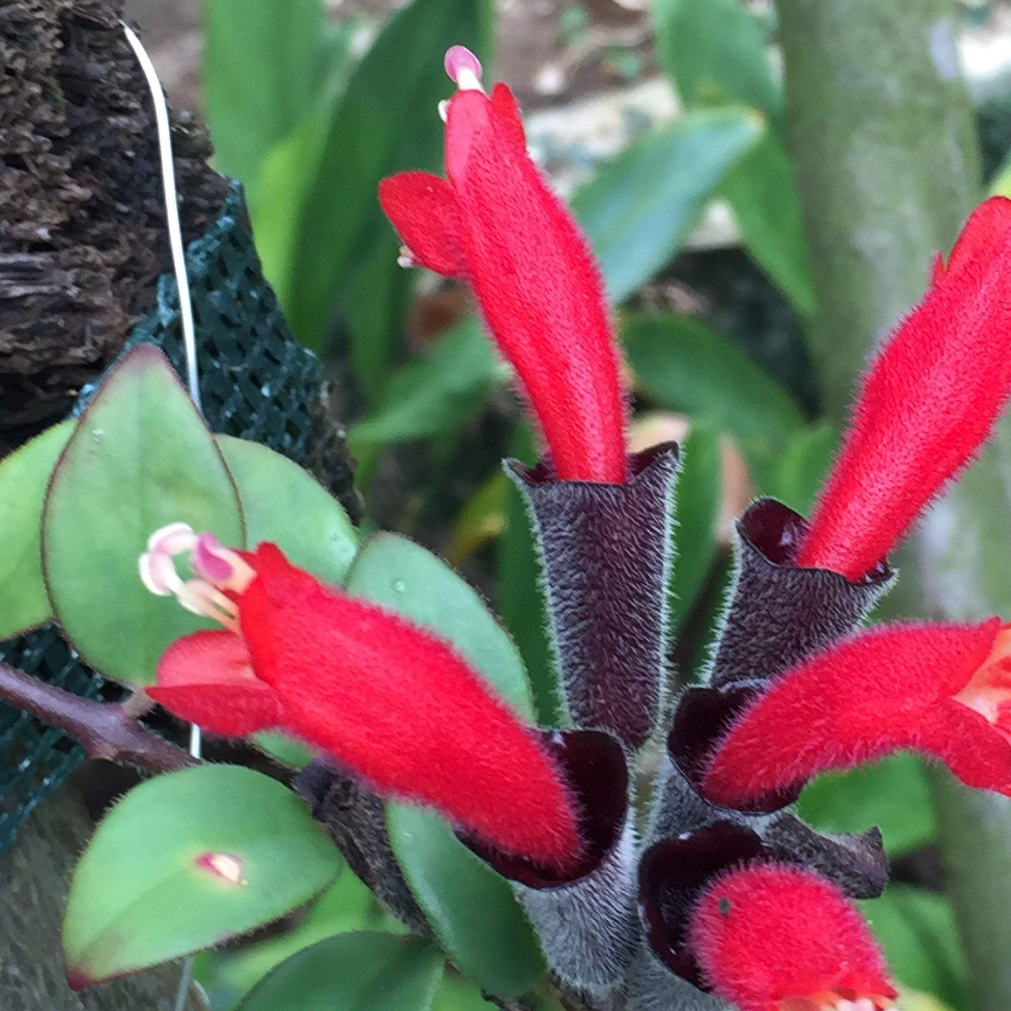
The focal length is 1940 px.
camera-to-green leaf at (376, 143) distance - 57.3 cm.
depth at the leaf with red edge at (123, 508) - 24.5 cm.
depth at the hairy flower tube at (357, 694) - 21.6 cm.
